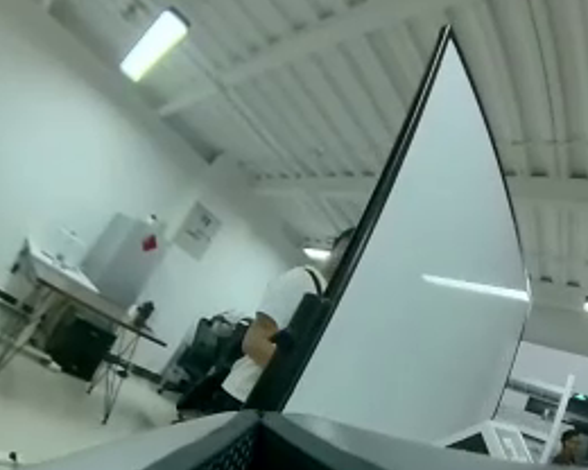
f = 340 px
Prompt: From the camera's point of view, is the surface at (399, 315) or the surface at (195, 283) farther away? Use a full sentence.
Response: Depth comparison of the surface at (195, 283) and the surface at (399, 315): the farther is the surface at (195, 283).

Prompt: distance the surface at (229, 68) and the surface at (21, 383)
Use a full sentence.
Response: In the real scene, the surface at (229, 68) and the surface at (21, 383) are separated by 2.94m, point to point.

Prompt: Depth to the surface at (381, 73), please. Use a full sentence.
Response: As far as I can tell, the surface at (381, 73) is 2.24m from the camera.

